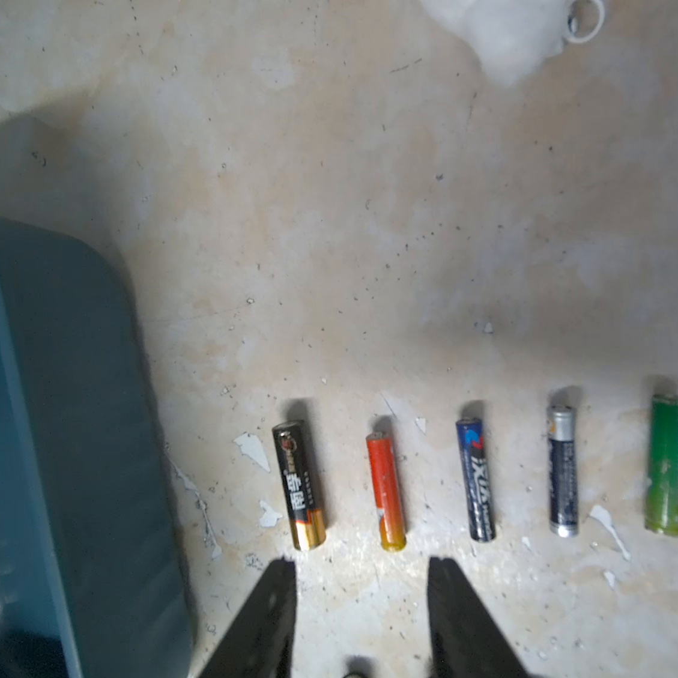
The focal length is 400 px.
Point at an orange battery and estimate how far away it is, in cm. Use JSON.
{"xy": [385, 489], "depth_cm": 15.8}
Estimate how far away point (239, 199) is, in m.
0.176
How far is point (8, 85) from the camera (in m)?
0.208
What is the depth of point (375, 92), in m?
0.157
